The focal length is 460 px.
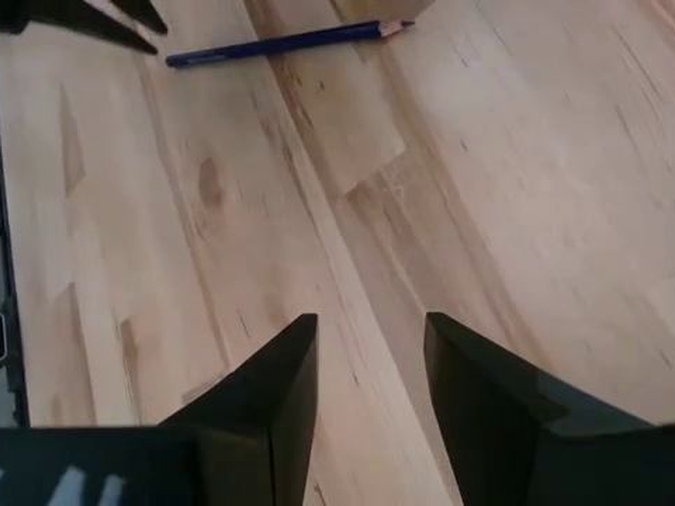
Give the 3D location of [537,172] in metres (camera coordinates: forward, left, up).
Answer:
(0.161, -0.071, 0.029)

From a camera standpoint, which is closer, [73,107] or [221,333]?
[221,333]

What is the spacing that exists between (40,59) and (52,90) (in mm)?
56

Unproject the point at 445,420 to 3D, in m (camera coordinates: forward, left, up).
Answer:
(0.091, -0.021, -0.034)

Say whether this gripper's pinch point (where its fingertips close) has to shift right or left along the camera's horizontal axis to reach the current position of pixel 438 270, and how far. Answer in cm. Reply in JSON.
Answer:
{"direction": "right", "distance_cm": 3.0}

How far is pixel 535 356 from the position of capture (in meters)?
0.15

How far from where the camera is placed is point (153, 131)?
300mm

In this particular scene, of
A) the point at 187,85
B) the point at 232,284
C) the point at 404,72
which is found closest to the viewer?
the point at 404,72

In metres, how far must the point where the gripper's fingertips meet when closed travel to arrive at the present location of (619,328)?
0.09

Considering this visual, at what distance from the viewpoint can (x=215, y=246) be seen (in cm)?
25.2

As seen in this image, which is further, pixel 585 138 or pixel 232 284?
pixel 232 284

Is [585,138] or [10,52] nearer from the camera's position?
[585,138]

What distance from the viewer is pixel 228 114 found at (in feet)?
0.85

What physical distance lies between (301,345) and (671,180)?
0.418 ft

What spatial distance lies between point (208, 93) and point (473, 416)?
0.25 metres

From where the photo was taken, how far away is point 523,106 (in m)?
0.17

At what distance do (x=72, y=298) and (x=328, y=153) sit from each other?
24.2 centimetres

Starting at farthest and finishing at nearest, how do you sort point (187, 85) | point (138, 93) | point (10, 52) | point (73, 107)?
point (10, 52) → point (73, 107) → point (138, 93) → point (187, 85)

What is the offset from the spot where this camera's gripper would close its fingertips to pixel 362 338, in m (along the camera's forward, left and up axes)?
(0.084, -0.001, -0.017)

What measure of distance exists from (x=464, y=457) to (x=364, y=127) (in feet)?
0.51

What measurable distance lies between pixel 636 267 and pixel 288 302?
5.50 inches

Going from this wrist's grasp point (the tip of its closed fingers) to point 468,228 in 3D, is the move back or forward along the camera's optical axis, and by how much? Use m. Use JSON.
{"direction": "forward", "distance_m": 0.064}

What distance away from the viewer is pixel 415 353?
7.05 inches

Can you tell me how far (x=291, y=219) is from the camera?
223 mm

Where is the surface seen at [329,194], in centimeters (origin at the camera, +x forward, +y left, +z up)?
(21.2, 0.4, 2.7)

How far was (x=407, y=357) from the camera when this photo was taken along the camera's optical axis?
0.593 feet

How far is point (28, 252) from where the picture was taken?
388mm
